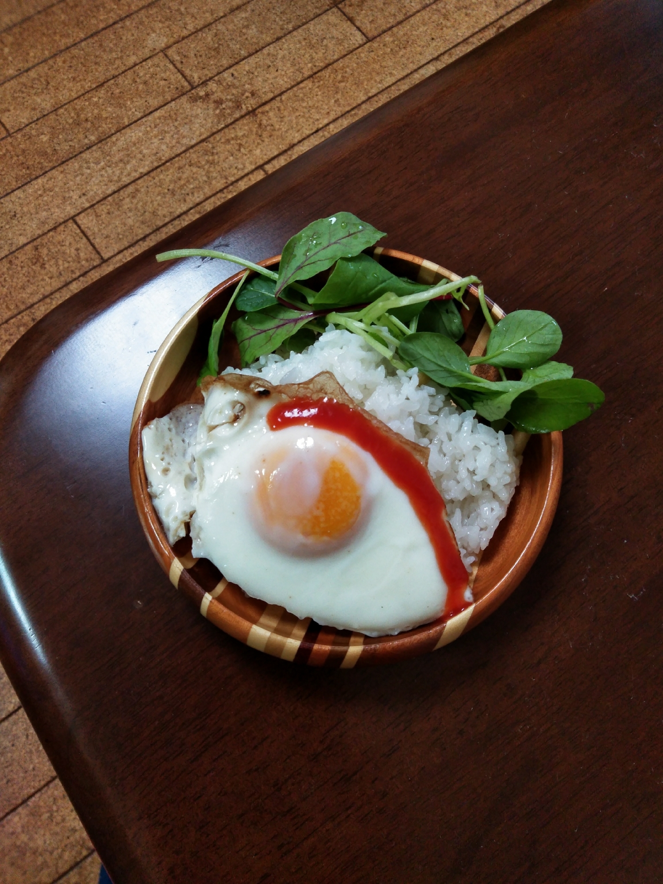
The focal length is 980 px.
- length of the fried egg: 12 centimeters
- width (the wooden bowl): 15 centimeters
